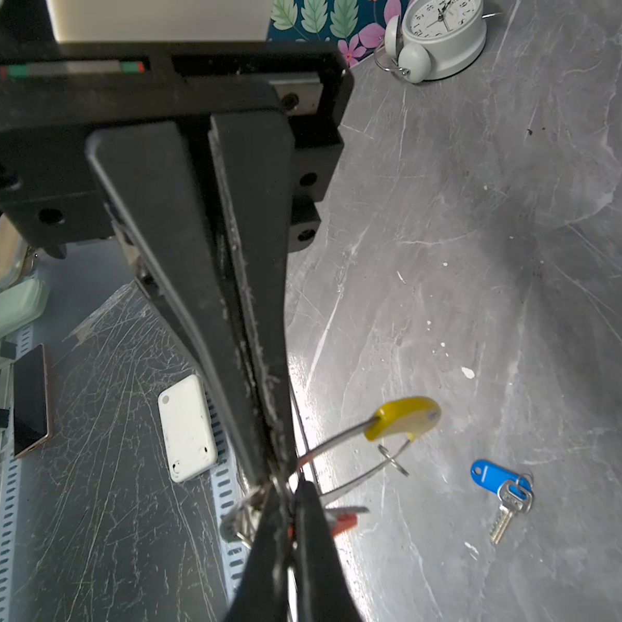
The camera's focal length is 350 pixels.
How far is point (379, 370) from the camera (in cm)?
39.8
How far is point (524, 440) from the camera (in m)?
0.33
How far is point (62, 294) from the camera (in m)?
0.66
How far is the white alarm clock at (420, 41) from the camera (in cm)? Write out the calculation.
Actual span ≈ 13.4 cm
Edges: (385, 41), (484, 41)
Span in pixels = 484 − 385 = 99 px
Depth = focal length × actual span / span in pixels = 350 × 13.4 / 99 = 47.4 cm
